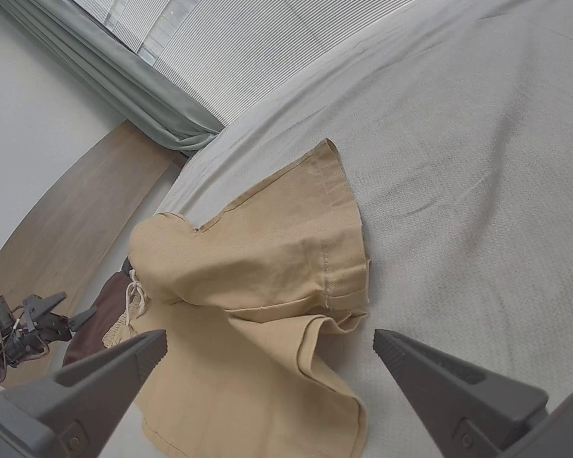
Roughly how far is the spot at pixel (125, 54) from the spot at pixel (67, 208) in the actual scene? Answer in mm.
Somewhere around 850 millimeters.
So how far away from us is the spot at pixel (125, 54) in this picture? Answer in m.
0.793 meters, roughly.
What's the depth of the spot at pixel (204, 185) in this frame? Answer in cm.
55.6 centimeters or so.
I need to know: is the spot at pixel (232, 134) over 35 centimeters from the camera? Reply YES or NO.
YES
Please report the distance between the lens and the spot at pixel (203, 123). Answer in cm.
I'd say 114.0 centimeters.
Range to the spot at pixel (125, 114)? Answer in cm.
It's 98.2 centimeters away.
